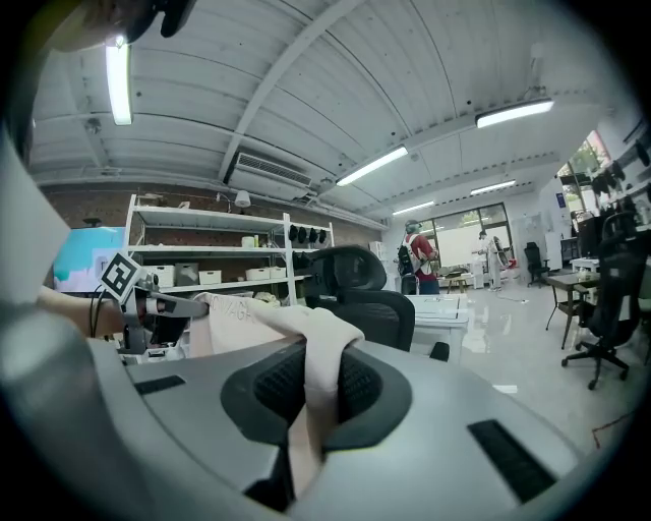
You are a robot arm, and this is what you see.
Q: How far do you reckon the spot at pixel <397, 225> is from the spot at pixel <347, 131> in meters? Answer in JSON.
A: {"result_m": 4.45}
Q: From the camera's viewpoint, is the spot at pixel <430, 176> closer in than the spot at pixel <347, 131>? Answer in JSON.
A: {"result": false}
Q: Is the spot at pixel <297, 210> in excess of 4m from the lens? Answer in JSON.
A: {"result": false}
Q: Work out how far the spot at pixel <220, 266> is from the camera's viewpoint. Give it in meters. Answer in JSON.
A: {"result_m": 2.13}
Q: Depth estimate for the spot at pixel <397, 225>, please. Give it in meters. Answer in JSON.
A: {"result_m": 5.50}
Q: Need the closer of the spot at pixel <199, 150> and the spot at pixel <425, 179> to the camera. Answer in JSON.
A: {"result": "spot at pixel <199, 150>"}
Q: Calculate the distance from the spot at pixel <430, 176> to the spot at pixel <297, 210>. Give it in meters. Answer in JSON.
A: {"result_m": 3.30}
